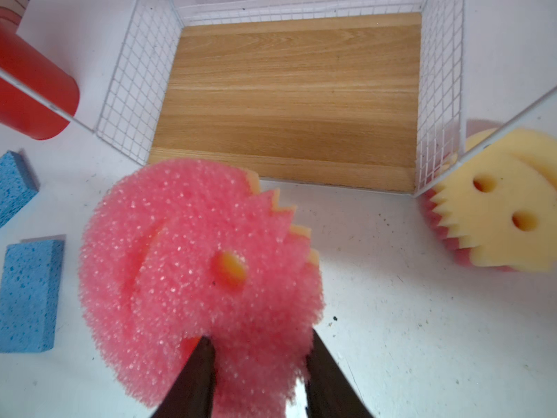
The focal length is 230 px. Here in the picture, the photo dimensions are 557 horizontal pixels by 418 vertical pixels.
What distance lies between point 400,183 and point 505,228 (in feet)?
0.252

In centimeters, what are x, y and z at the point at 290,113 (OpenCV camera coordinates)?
(1.2, -9.8, 25.9)

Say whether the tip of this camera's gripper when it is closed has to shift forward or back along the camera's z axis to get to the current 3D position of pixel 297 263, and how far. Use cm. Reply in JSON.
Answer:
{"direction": "back", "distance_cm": 1.7}

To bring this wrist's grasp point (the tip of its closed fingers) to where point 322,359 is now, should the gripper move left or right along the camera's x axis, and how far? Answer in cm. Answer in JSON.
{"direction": "right", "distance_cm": 2.4}

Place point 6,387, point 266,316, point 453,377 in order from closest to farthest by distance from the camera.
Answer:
point 266,316 < point 453,377 < point 6,387

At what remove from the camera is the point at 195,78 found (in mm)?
286

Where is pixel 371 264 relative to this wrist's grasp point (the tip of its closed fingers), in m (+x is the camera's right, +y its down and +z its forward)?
(0.097, -0.001, 0.138)

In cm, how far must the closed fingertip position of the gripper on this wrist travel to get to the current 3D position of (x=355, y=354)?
16.3

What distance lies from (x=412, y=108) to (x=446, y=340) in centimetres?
20.0

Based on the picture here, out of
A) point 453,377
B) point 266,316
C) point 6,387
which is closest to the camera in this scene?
point 266,316

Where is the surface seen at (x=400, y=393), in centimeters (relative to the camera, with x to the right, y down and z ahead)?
(10.1, 14.5, 20.8)

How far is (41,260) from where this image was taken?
0.850 feet

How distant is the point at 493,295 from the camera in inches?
8.53

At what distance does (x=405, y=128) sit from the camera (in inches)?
9.48

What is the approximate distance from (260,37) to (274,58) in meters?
0.037

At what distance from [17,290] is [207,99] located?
319 millimetres

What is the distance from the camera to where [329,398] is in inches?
2.51

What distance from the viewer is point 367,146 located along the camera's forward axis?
0.242 meters

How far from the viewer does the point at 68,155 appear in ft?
0.995

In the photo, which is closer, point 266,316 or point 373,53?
point 266,316

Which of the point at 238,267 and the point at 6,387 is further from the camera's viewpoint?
the point at 6,387

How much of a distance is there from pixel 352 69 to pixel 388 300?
0.730ft

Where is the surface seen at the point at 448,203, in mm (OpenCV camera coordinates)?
(135, -4, 203)

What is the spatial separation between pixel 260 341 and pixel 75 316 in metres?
0.301

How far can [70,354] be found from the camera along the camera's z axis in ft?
0.806

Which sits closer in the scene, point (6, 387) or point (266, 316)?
point (266, 316)

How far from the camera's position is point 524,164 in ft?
0.657
